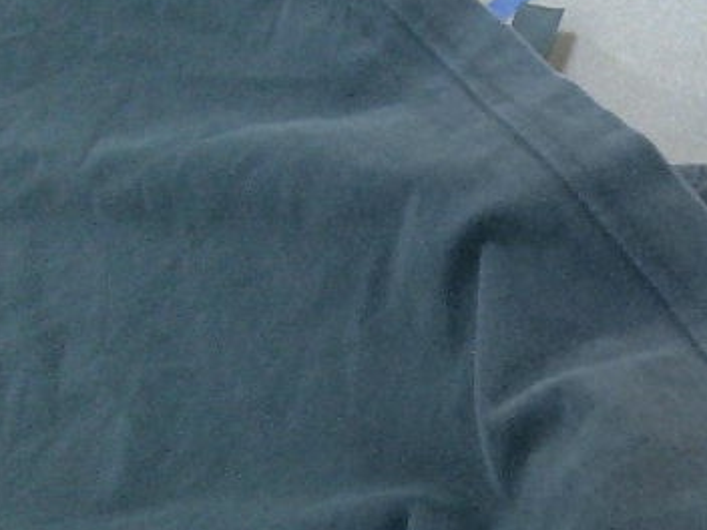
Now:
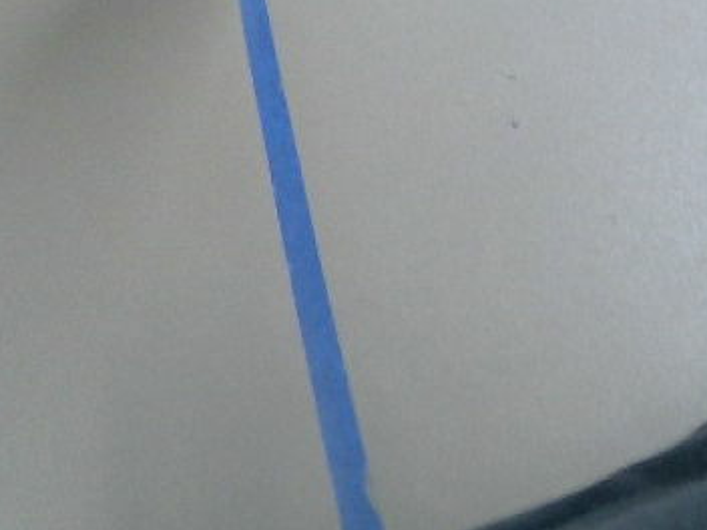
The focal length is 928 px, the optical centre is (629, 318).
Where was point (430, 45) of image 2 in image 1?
out of view
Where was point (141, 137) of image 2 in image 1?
out of view
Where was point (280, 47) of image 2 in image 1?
out of view
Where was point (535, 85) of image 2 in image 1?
out of view
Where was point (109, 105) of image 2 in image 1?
out of view
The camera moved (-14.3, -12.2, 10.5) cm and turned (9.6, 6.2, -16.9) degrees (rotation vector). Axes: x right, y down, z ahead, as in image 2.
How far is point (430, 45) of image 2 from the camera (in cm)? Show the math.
In image 1: out of view, so can't triangulate
Depth by eye: about 32.1 cm
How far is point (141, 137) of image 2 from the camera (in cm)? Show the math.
In image 1: out of view, so can't triangulate
Depth by eye: about 31.7 cm
